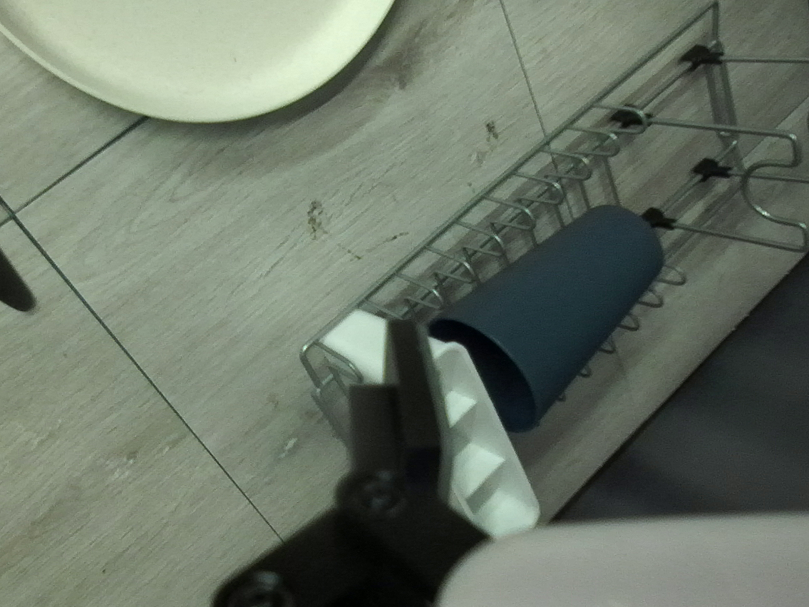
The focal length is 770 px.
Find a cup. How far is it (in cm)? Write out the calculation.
Pixel: (567, 310)
Opposite edges: (521, 256), (597, 349)
Apparent size = √((597 - 521)² + (349 - 256)²) = 120 px
Actual size ≈ 7.3 cm
Distance from the camera = focal length × actual size / apparent size = 770 × 7.3 / 120 = 46.8 cm
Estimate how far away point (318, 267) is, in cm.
46.0
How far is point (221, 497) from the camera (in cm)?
47.4
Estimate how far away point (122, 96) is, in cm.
35.8
